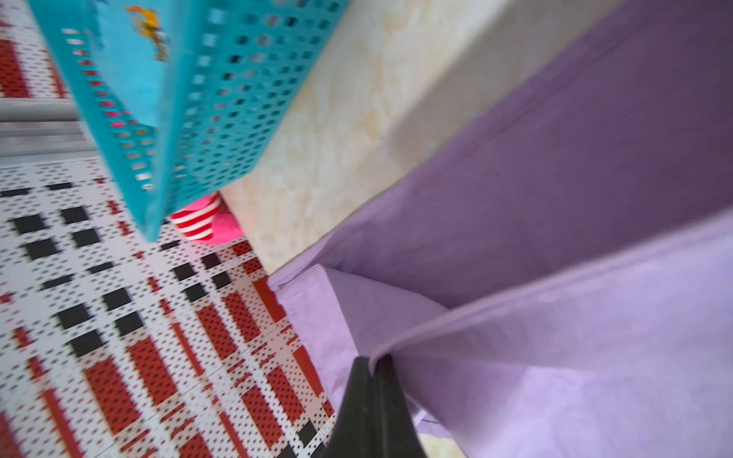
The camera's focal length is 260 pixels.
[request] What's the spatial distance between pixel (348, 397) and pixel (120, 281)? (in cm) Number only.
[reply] 36.0
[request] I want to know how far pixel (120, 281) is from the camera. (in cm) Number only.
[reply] 29.6
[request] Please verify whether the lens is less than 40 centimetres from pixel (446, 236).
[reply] yes
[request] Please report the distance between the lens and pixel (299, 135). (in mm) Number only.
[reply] 217
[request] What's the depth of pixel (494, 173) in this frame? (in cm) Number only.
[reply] 13.6
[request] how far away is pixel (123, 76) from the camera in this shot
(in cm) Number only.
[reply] 17.9
